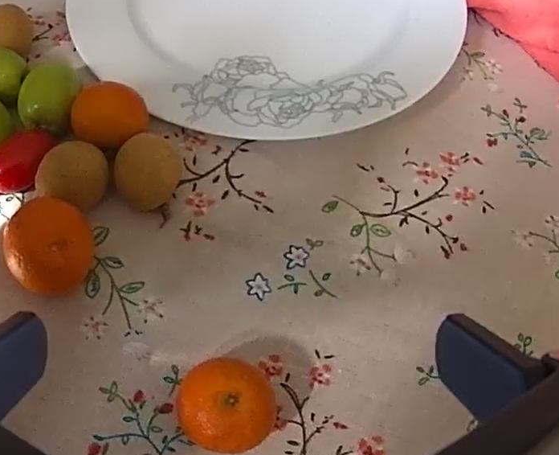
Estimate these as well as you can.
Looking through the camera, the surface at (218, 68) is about 27.0 centimeters away.
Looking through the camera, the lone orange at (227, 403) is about 18.0 centimeters away.
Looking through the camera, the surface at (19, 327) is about 11.0 centimeters away.
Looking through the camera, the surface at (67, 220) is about 19.9 centimeters away.
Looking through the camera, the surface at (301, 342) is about 21.9 centimeters away.
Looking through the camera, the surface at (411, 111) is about 28.3 centimeters away.
